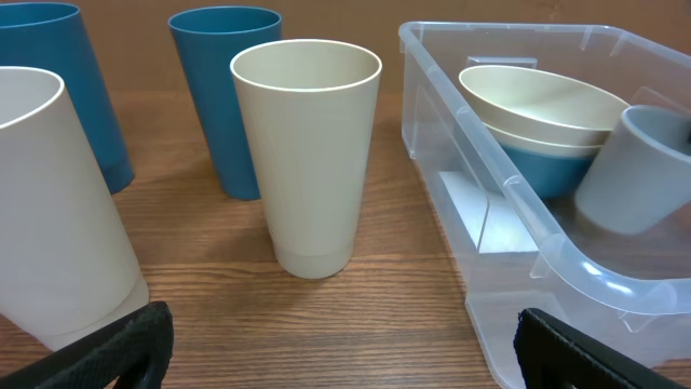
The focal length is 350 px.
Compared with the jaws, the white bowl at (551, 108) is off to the right.
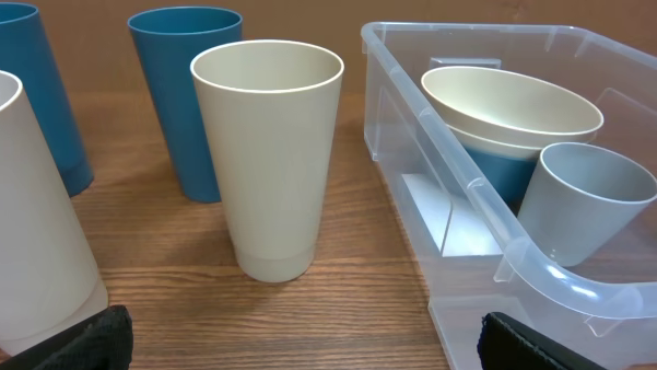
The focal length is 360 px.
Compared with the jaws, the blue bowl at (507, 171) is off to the right.
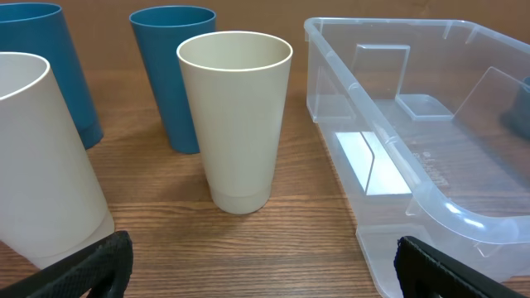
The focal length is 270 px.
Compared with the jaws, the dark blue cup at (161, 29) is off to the left.
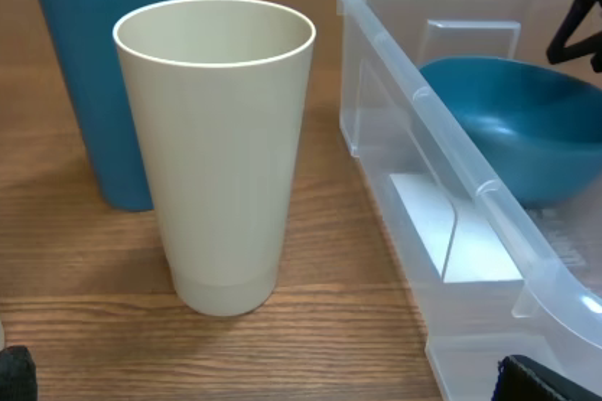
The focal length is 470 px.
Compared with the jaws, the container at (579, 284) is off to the right.
